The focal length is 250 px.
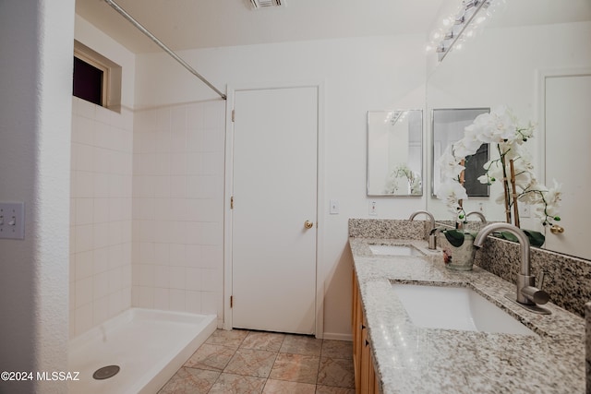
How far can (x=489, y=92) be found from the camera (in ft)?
3.61

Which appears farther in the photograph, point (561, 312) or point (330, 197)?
point (330, 197)

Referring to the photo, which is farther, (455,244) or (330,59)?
(330,59)

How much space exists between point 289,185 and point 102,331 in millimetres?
1857

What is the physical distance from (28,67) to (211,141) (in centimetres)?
134

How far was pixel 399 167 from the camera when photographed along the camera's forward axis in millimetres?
1955

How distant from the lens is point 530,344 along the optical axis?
0.56m

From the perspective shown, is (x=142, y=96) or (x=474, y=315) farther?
(x=142, y=96)

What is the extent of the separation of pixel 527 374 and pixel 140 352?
2171 millimetres

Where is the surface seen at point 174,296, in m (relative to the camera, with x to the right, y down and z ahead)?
(-1.06, 0.88, 2.23)

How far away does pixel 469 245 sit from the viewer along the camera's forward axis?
110cm

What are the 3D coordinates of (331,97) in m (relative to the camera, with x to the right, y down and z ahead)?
(0.29, -0.80, 2.04)

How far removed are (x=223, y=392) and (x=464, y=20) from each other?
8.07 ft

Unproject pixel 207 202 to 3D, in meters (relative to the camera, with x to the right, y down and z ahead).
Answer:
(-0.76, 0.05, 2.17)

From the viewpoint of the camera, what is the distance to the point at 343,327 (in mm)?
2023

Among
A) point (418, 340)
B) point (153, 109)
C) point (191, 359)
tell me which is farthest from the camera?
point (153, 109)

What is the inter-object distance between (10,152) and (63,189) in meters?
0.18

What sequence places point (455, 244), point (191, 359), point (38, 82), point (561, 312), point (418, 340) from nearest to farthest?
point (418, 340) < point (561, 312) < point (38, 82) < point (455, 244) < point (191, 359)

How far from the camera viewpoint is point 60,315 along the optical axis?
0.90 meters

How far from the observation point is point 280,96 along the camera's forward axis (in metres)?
2.08

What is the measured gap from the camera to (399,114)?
1.95 meters

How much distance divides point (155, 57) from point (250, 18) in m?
1.05

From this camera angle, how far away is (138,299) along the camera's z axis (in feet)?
7.55
